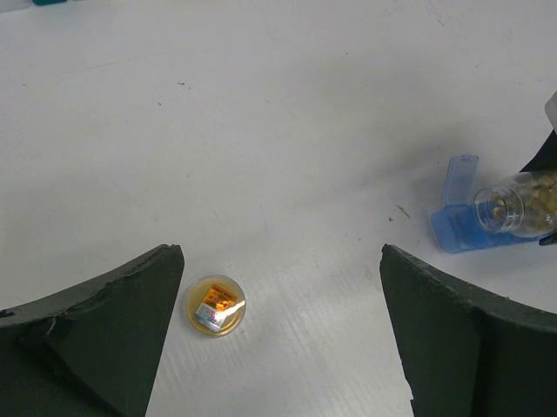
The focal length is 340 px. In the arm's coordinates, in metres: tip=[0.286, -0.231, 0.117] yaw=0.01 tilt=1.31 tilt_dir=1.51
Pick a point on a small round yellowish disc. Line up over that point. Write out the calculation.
Small round yellowish disc: at (215, 300)
Going straight down, the gripper lands at: (244, 293)
Gap right in the picture ~ -0.021 m
Gap up in the picture ~ -0.008 m
Picture right, in the arm's axes = (cos(yaw), sin(yaw)) = (cos(0.01), sin(0.01)) = (1.000, 0.010)
Picture up, in the arm's axes = (-sin(yaw), cos(yaw)) = (-0.010, 1.000)
Move = gap right * picture right + gap up * picture up = -0.021 * (1.000, 0.010) + (-0.008) * (-0.010, 1.000) = (-0.021, -0.008) m
Target = tip + move = (0.286, -0.231) + (-0.021, -0.008) = (0.265, -0.239) m
Length of the move = sqrt((-0.021)**2 + (-0.008)**2) = 0.022 m
Lined up to begin with (within 0.02 m)? 0.022 >= 0.02, so no
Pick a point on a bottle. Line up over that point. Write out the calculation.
Bottle: at (519, 206)
Going straight down, the gripper lands at: (244, 293)
Gap right in the picture ~ 0.191 m
Gap up in the picture ~ 0.064 m
Picture right, in the arm's axes = (cos(yaw), sin(yaw)) = (cos(0.01), sin(0.01)) = (1.000, 0.010)
Picture up, in the arm's axes = (-sin(yaw), cos(yaw)) = (-0.010, 1.000)
Move = gap right * picture right + gap up * picture up = 0.191 * (1.000, 0.010) + 0.064 * (-0.010, 1.000) = (0.190, 0.066) m
Target = tip + move = (0.286, -0.231) + (0.190, 0.066) = (0.476, -0.165) m
Length of the move = sqrt(0.190**2 + 0.066**2) = 0.201 m
Lined up to begin with (within 0.02 m)? 0.201 >= 0.02, so no
